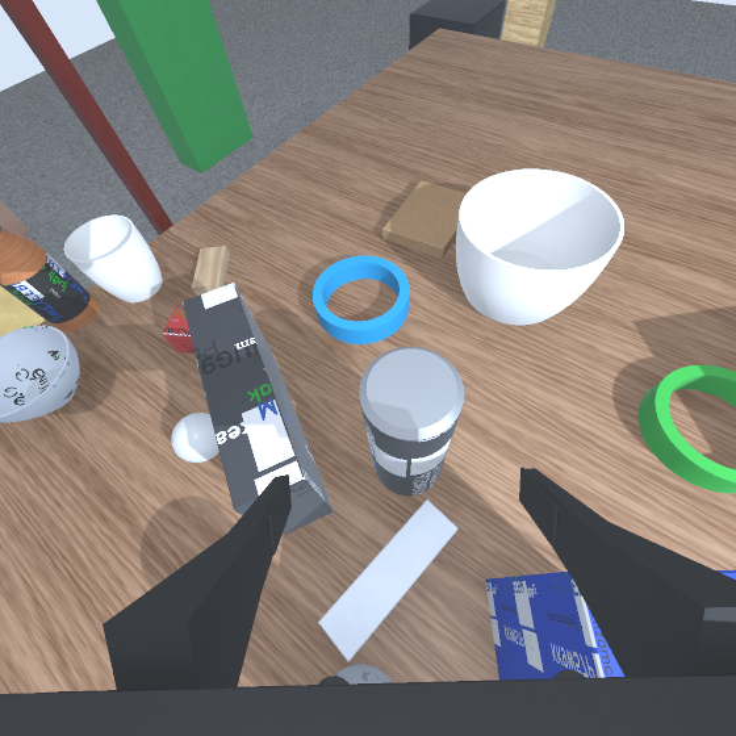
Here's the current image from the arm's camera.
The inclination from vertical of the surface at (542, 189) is 2°.
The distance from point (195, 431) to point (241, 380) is 3.5 inches.
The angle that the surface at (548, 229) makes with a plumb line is 12°.
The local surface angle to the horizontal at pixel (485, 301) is 76°.
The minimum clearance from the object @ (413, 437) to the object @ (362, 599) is 0.3 inches.
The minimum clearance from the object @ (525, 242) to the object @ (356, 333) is 1.9 inches.
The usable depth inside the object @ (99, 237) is 2.5 inches.
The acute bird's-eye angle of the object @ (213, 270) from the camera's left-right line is 86°.
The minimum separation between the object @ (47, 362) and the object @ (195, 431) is 4.4 inches.
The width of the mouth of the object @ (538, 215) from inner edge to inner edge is 4.9 inches.
